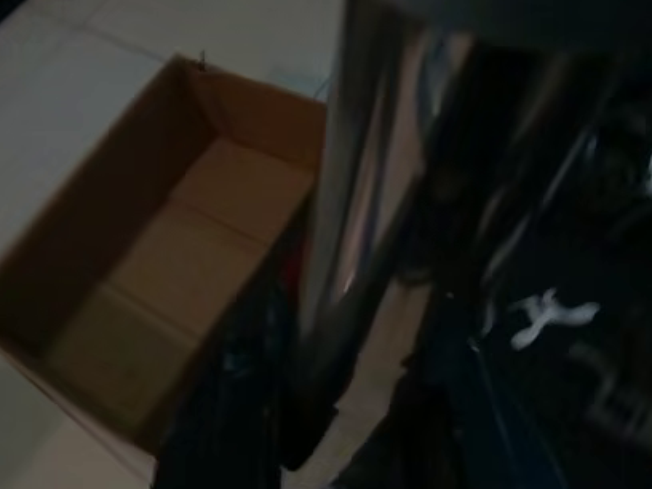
Can you tell how far the surface at <406, 337> is from the camera?
Answer: The photo places the surface at <406, 337> at a depth of 71 mm.
Which one is less deep in the scene, the surface at <3, 470> or the surface at <214, 146>?
Answer: Of the two, the surface at <3, 470> and the surface at <214, 146>, the one nearest the camera is the surface at <3, 470>.
distance from camera to the surface at <248, 389>?
Answer: By my estimate, the surface at <248, 389> is 71 mm from the camera.
Tell me the distance between the surface at <214, 146> and the surface at <248, 389>.
Answer: The surface at <214, 146> and the surface at <248, 389> sit about 922 mm from each other.
